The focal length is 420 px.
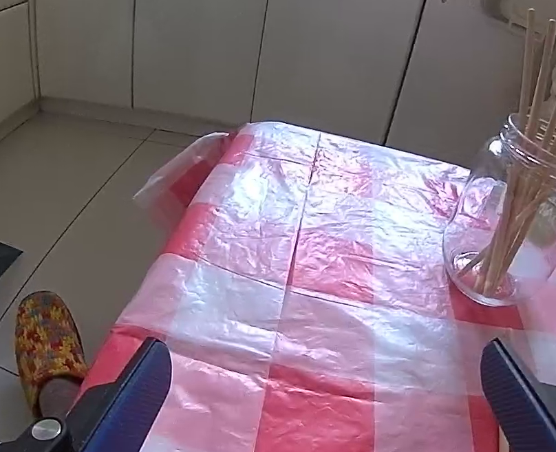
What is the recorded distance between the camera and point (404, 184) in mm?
369

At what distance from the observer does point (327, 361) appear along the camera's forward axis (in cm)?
21.8

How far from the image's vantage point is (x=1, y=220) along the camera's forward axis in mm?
871

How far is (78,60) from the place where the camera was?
1.13 m

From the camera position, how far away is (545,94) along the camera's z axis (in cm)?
22.1

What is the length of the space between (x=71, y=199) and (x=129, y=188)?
155mm

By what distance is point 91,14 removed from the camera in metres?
1.03

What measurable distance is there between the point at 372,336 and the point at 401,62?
91.3 centimetres

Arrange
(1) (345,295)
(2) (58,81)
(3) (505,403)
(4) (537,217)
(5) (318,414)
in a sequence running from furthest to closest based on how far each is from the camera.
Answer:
(2) (58,81) > (1) (345,295) > (4) (537,217) > (5) (318,414) > (3) (505,403)

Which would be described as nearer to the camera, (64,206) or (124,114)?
(64,206)

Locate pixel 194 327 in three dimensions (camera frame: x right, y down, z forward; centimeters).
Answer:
(-4.6, 5.4, 22.1)

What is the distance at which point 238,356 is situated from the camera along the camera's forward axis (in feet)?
0.70

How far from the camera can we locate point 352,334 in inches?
9.24

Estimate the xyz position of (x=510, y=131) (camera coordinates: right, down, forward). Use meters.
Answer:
(0.134, -0.056, 0.215)

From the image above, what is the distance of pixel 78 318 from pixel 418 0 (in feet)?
3.30

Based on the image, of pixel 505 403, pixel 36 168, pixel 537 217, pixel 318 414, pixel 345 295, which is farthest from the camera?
pixel 36 168

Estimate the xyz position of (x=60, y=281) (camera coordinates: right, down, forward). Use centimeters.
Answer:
(-44.2, 11.0, 77.0)

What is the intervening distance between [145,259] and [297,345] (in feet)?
2.29

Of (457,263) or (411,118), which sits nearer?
(457,263)

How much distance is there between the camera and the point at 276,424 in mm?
185

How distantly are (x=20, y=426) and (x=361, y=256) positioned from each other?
1.985 ft

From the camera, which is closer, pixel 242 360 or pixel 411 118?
pixel 242 360

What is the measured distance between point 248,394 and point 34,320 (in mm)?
511
